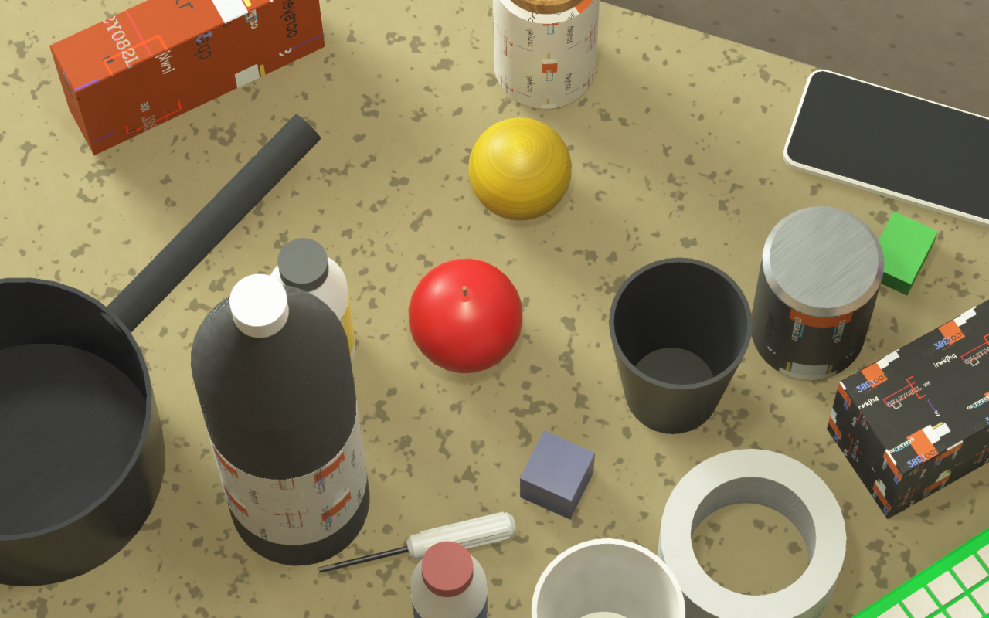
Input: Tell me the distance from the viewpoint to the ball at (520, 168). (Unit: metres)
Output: 1.83
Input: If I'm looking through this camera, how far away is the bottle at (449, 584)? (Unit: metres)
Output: 1.66
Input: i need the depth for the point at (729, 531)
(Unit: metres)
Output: 1.80
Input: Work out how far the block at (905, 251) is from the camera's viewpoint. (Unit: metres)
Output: 1.85
